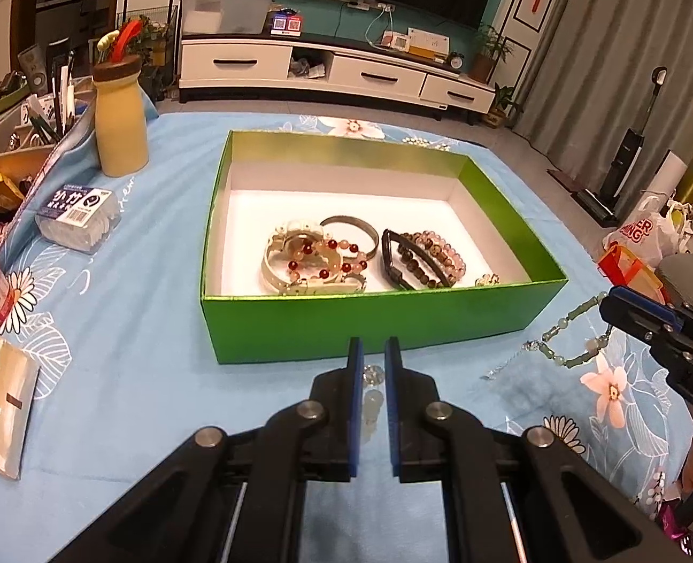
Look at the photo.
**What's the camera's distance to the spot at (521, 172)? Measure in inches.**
69.3 in

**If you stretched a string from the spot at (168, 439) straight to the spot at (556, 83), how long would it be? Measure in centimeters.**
294.0 cm

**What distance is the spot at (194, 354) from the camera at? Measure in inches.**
8.3 in

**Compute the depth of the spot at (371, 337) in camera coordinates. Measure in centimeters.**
22.0 cm

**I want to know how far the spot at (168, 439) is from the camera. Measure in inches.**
6.6 in

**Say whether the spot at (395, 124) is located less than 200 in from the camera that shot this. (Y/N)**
Y

